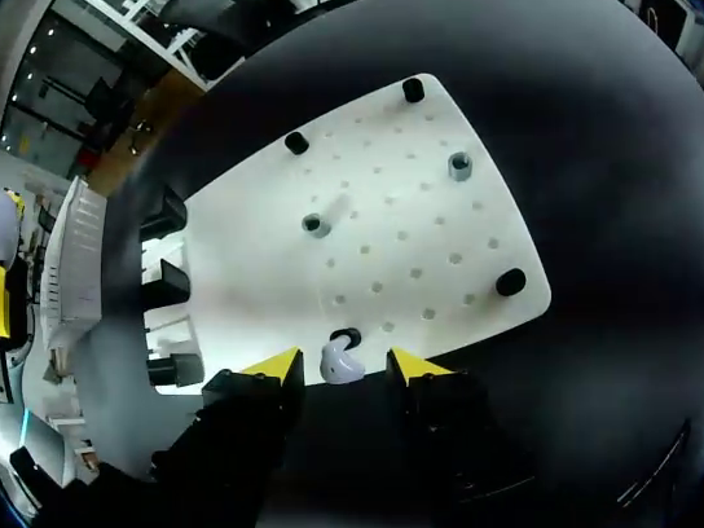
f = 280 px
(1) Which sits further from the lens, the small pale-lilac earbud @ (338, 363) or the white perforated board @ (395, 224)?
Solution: white perforated board
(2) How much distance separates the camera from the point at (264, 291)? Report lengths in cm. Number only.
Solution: 15.5
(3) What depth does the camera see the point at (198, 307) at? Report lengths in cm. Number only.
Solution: 17.4
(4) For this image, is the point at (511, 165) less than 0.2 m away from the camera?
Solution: yes
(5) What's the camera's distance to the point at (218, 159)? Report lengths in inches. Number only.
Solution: 8.2
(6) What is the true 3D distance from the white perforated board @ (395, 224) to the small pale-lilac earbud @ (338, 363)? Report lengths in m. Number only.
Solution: 0.072
